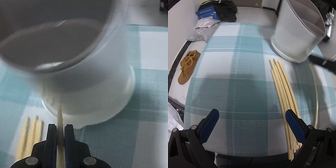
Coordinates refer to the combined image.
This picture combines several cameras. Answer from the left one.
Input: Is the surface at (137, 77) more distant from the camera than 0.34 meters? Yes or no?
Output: no
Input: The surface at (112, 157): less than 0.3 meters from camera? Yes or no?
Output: yes
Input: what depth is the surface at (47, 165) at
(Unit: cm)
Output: 7.4
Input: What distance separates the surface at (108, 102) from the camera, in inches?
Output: 5.8
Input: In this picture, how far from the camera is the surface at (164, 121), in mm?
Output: 160
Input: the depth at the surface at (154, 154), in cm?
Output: 14.3
